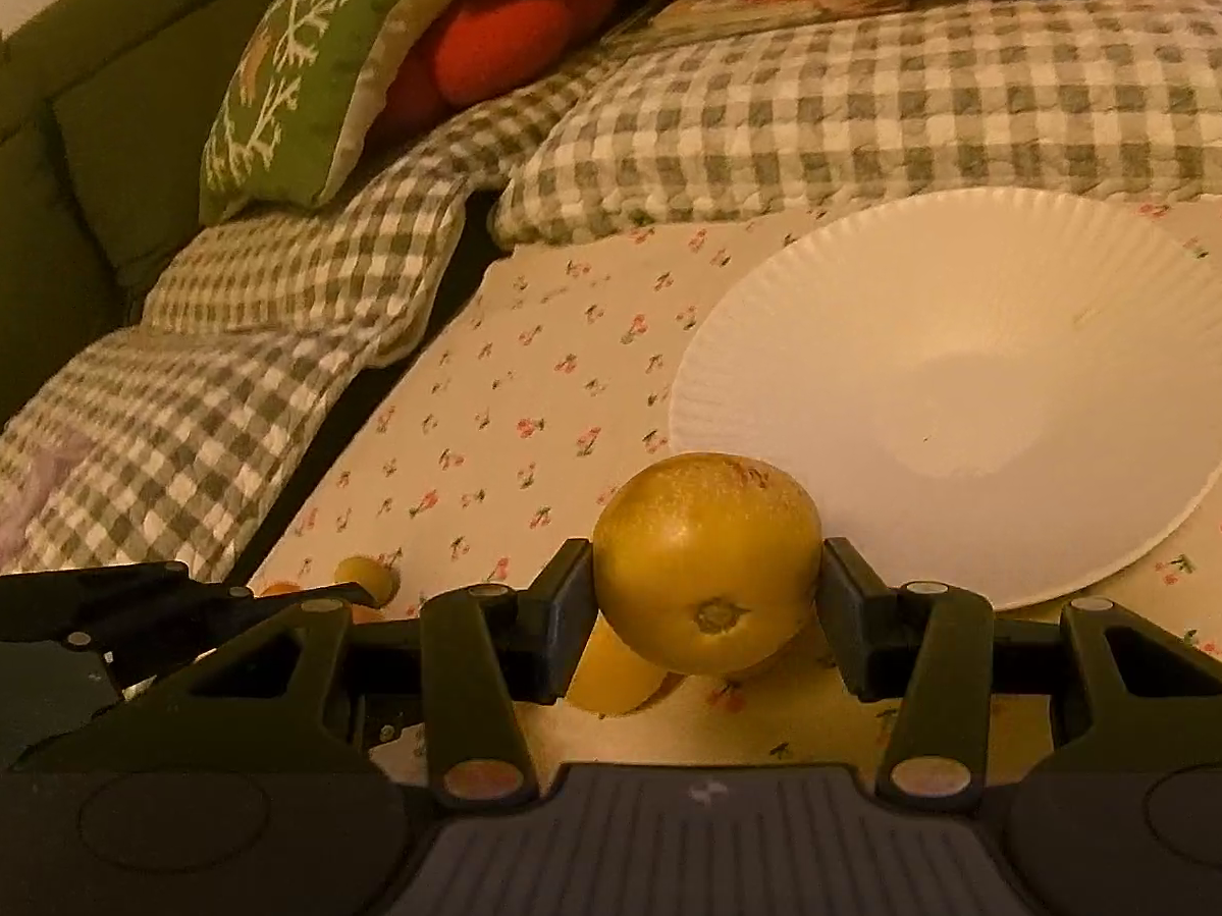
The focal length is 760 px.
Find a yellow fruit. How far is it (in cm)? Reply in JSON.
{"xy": [709, 577], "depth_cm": 12.7}
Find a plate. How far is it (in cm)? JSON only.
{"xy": [957, 393], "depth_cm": 28.8}
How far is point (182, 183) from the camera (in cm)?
72.5
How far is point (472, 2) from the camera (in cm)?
57.6
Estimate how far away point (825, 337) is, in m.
0.313
